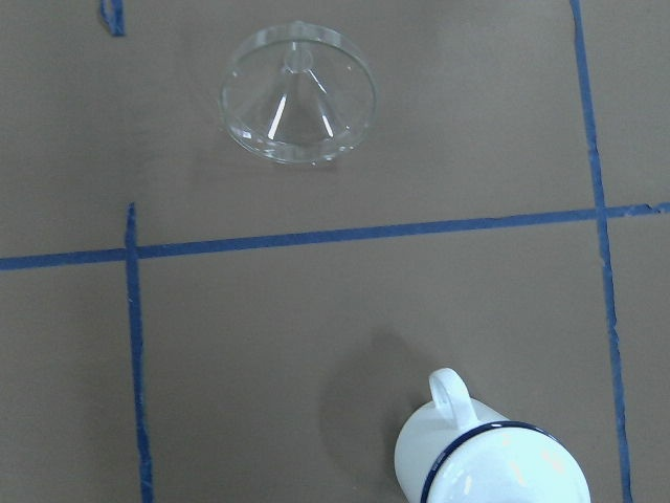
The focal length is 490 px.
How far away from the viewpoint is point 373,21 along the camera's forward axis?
1.372ft

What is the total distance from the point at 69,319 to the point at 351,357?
22.4 cm

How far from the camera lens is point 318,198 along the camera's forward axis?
40.5 cm

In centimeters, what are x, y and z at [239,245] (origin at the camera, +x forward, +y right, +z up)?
(39.6, -7.8, 0.6)

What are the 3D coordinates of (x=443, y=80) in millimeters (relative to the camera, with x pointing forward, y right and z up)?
(422, 94, 151)

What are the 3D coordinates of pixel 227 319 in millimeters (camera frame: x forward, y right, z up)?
(392, -87, -53)

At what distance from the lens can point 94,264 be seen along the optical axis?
383mm

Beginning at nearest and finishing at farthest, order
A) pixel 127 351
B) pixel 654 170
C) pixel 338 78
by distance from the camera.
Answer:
1. pixel 127 351
2. pixel 338 78
3. pixel 654 170

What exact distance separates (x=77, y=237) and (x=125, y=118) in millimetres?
102

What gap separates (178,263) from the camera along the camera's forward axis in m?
0.390

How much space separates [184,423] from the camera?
384 millimetres

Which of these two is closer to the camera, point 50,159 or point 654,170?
point 50,159

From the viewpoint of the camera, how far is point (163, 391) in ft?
1.259

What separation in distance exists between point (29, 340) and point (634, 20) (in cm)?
59.1

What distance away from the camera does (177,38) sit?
399mm

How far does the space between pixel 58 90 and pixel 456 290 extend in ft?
1.193

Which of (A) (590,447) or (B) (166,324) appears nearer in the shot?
(B) (166,324)

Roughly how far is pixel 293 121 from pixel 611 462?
0.404 metres

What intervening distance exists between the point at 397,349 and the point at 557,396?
148 millimetres

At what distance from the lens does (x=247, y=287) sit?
39.5 centimetres

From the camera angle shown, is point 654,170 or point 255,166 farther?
point 654,170

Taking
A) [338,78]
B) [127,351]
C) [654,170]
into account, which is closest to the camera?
[127,351]

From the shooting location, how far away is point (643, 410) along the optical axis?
42.8cm
